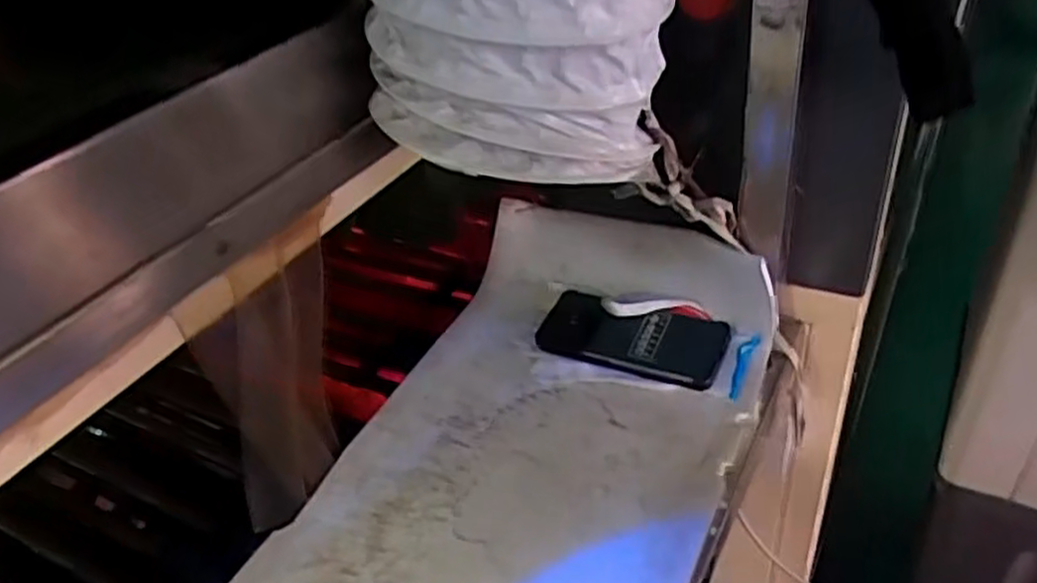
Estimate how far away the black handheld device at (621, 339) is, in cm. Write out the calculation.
Edge pixels: (542, 321), (722, 358)
Physical span ≈ 16.6 cm
Span in pixels = √((722 - 542)² + (358 - 321)²) = 184 px
Focal length ≈ 760 px
Depth = focal length · physical span / span in pixels = 760 · 16.6 / 184 = 68.6 cm
